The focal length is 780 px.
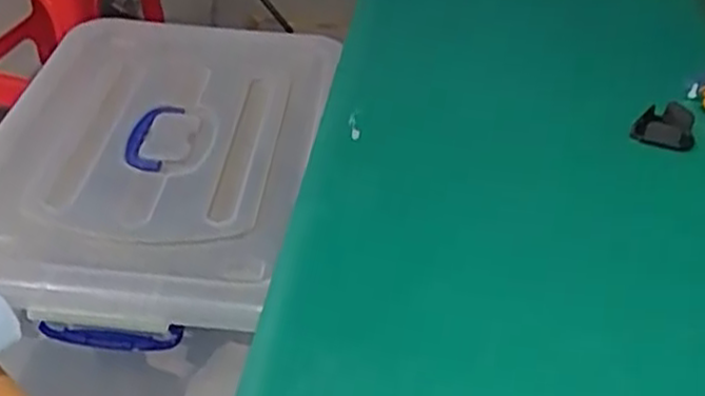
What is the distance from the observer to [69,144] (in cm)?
107.7

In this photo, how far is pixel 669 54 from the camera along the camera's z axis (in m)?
0.812

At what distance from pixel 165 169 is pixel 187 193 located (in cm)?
6.1

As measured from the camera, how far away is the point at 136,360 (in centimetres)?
113.1

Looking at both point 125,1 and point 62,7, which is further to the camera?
point 125,1

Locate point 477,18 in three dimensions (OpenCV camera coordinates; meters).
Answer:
(0.125, -0.180, 0.778)

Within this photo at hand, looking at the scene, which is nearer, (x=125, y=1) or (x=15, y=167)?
(x=15, y=167)

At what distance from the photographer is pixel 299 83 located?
1218 millimetres

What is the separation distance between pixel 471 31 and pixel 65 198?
539mm

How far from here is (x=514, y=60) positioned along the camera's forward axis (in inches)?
34.06

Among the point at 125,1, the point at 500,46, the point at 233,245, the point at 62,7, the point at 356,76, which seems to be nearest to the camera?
the point at 500,46

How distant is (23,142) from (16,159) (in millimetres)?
33

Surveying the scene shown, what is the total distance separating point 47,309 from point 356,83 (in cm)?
48.8

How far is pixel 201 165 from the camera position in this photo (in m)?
1.046

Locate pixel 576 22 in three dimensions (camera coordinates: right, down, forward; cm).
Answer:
(22.1, -17.3, 76.9)

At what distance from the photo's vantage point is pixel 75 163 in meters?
1.042

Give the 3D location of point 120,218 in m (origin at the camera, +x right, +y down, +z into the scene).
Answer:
(-0.292, 0.026, 0.977)

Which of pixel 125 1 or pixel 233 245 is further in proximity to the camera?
pixel 125 1

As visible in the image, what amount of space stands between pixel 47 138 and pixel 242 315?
16.28 inches

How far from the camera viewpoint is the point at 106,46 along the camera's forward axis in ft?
4.220

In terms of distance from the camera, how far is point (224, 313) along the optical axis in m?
0.865

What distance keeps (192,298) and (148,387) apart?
0.323m

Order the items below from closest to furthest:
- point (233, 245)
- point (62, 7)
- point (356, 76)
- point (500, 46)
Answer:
point (500, 46) → point (233, 245) → point (356, 76) → point (62, 7)
